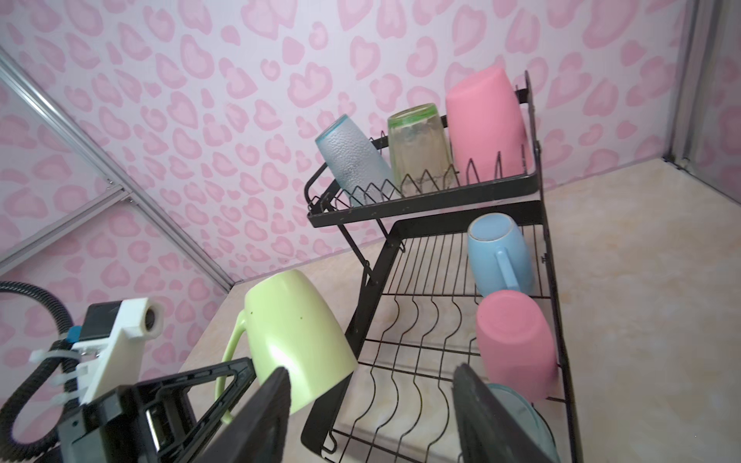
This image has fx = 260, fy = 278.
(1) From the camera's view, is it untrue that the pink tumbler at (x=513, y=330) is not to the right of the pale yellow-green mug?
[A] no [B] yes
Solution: [B]
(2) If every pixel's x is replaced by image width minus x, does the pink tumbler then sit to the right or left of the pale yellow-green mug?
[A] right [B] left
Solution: [B]
